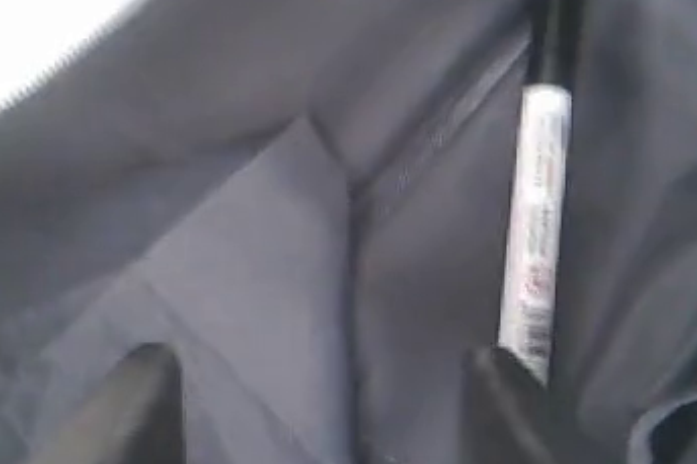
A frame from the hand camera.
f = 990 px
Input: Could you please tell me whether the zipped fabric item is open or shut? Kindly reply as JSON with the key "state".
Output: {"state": "open"}
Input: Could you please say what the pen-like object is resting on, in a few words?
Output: On the grey fabric.
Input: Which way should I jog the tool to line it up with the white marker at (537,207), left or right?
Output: Right.
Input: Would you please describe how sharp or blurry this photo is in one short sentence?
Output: The photo is rather blurry, and the small printed text can't be read clearly.
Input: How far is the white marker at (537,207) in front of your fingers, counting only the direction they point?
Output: ~132 mm.
